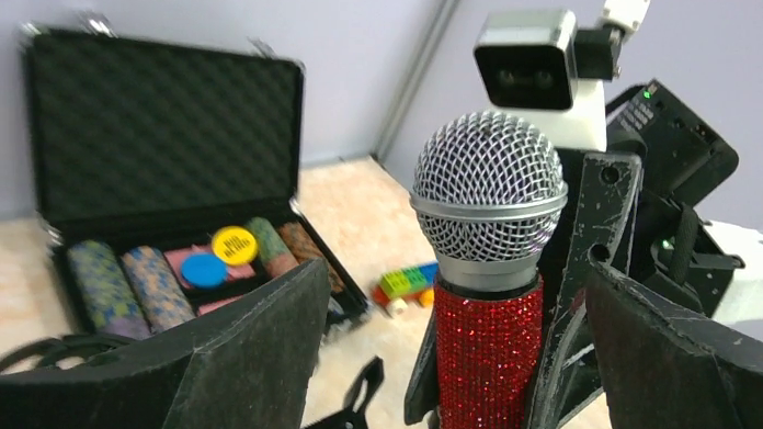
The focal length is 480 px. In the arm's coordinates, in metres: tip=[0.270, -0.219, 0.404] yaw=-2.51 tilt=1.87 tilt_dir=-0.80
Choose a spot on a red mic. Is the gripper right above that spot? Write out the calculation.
Red mic: pixel (488, 196)
Going straight down, the gripper lands at: (452, 274)
Error right in the image ≈ -0.001 m
Error up in the image ≈ 0.003 m
Image right, in the arm's axes = (cos(yaw), sin(yaw)) = (cos(-2.51), sin(-2.51)) = (-0.807, -0.590)
Image up, in the arm's axes = (-sin(yaw), cos(yaw)) = (0.590, -0.807)
Move = error right × image right + error up × image up = -0.001 × (-0.807, -0.590) + 0.003 × (0.590, -0.807) = (0.003, -0.002) m
Goal = tip + move = (0.270, -0.219) + (0.003, -0.002) = (0.273, -0.221) m
Length of the move = √(0.003² + (-0.002)²) = 0.004 m
Lined up (within 0.02 m)? 0.004 < 0.02, so yes
